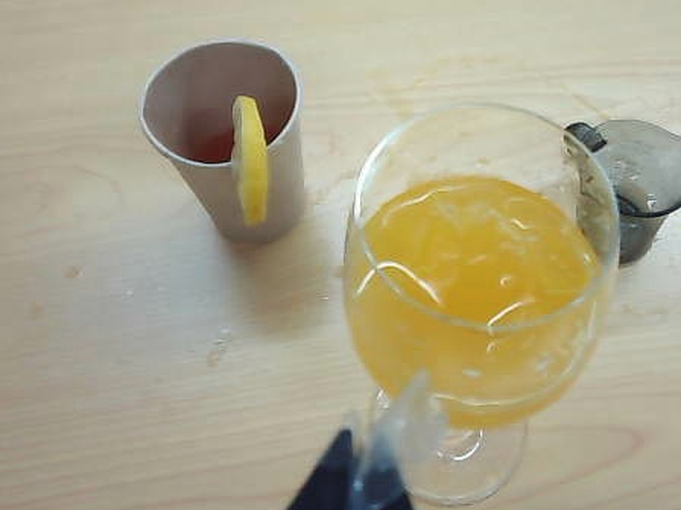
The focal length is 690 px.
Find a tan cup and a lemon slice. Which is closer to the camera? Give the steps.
Tan cup: at (189, 96), depth ≈ 34.5 cm
Lemon slice: at (250, 157), depth ≈ 26.9 cm
Depths: 26.9 < 34.5
Closer: lemon slice
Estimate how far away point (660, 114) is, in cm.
43.8
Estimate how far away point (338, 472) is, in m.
0.09
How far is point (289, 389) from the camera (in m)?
0.34
